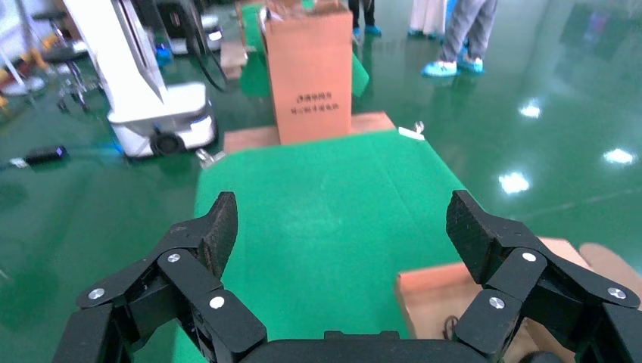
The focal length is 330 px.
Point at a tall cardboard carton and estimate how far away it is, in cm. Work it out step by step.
Location: (308, 41)
Endpoints: (270, 76), (352, 67)
Size in pixels = √((352 − 270)² + (76 − 67)²) = 82 px
Actual size ≈ 39.5 cm
Distance = focal length × actual size / size in pixels = 330 × 39.5 / 82 = 159.0 cm
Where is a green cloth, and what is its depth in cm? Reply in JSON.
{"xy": [341, 198], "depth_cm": 72.7}
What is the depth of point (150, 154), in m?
2.060
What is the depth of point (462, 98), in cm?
232.0
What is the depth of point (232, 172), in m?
0.817
